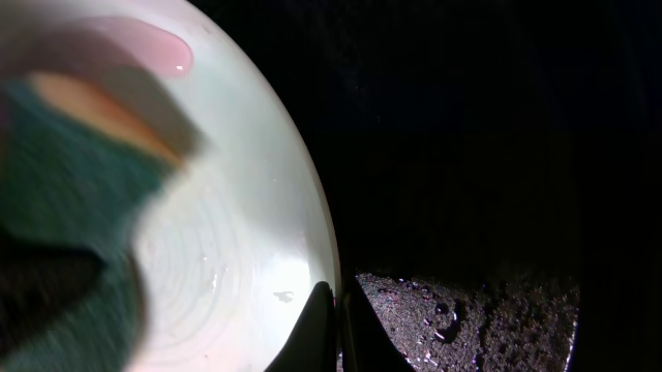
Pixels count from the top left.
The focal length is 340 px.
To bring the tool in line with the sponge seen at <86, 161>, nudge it left.
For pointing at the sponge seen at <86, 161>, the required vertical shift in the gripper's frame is up.
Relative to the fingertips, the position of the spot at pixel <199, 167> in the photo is higher.
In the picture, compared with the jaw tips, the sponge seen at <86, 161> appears higher.
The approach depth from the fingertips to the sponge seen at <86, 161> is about 4.4 centimetres.
